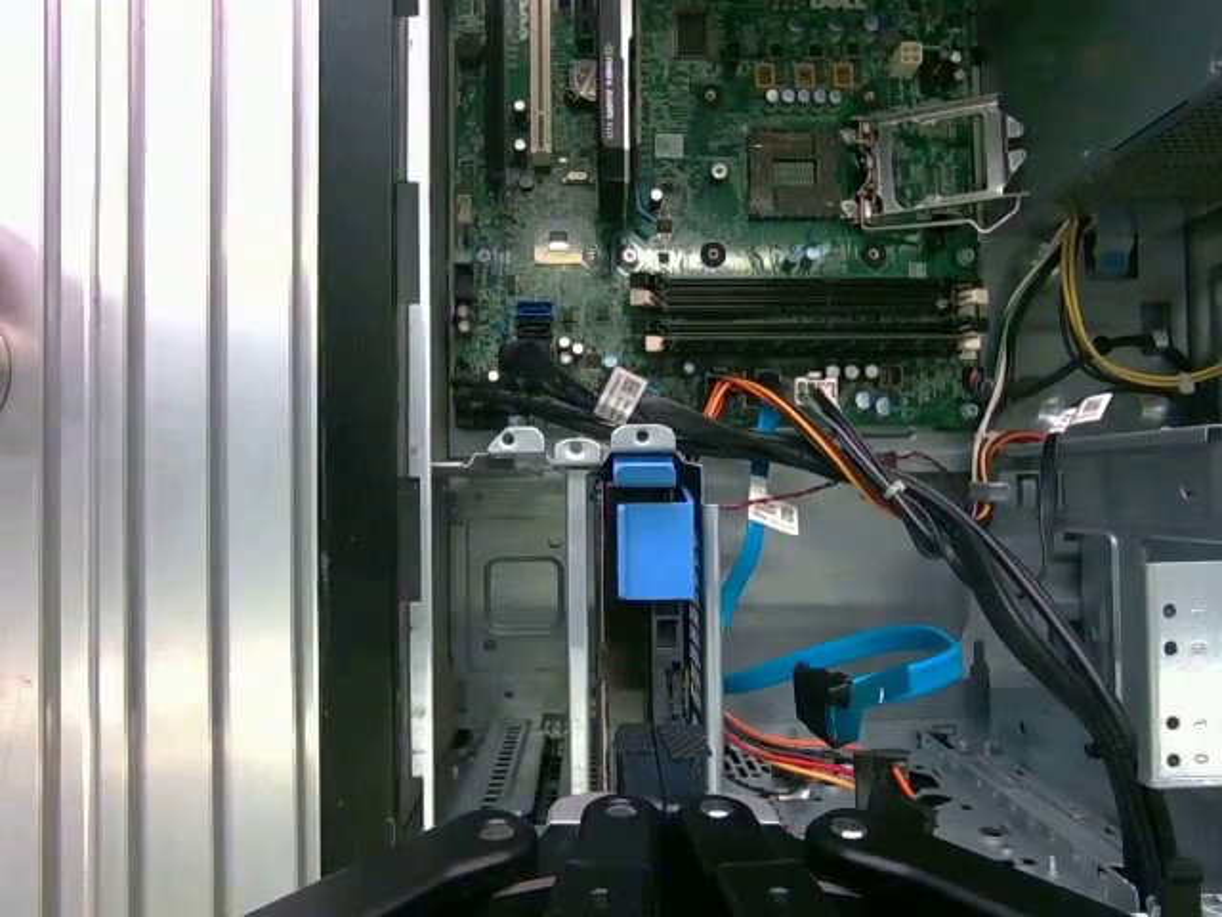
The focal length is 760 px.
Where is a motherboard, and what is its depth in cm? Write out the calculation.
Location: (707, 190)
Edges: (456, 211), (969, 215)
Span in the image = sqrt((969 - 456)^2 + (215 - 211)^2) = 513 px
True span: about 23.2 cm
Distance = focal length * true span / span in the image = 760 * 23.2 / 513 = 34.4 cm
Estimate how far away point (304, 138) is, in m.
0.367
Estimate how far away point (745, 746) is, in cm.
25.6
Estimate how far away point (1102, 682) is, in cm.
23.7
